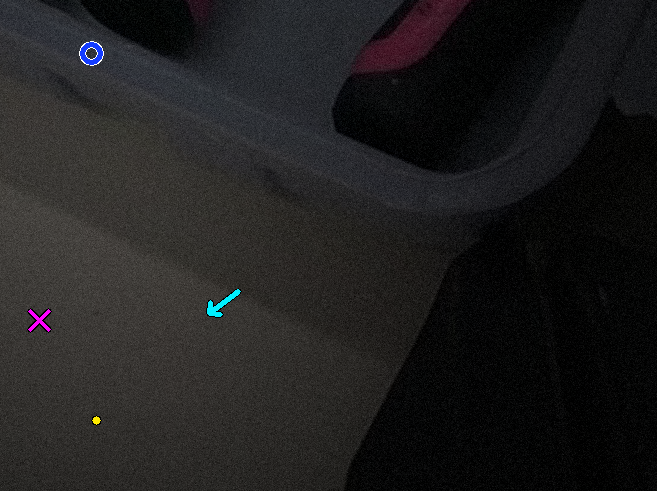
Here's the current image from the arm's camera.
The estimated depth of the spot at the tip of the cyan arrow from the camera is 10.4 cm.
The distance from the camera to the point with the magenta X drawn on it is 10.7 cm.
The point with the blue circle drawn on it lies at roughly 9.1 cm from the camera.
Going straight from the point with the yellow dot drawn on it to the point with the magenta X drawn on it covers 1.3 cm.
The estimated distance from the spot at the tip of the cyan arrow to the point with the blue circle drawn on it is 3.0 cm.
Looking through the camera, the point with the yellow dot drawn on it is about 10.3 cm away.
